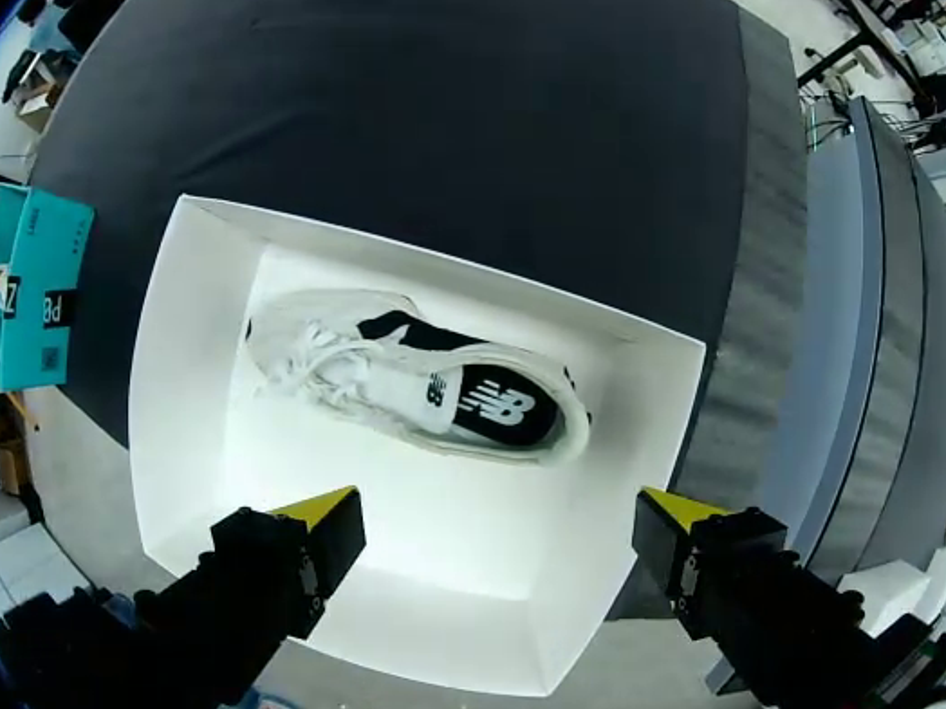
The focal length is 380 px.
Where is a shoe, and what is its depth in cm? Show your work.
Position in the image: (352, 350)
Endpoints: (397, 435), (438, 329)
Size in the image = √((438 - 397)² + (435 - 329)²) = 114 px
Actual size ≈ 8.2 cm
Distance from the camera = focal length × actual size / size in the image = 380 × 8.2 / 114 = 27.3 cm
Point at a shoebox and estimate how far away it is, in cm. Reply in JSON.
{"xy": [486, 580], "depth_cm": 34.9}
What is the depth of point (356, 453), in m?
0.336
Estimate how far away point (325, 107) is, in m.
0.324
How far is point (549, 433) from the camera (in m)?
0.304
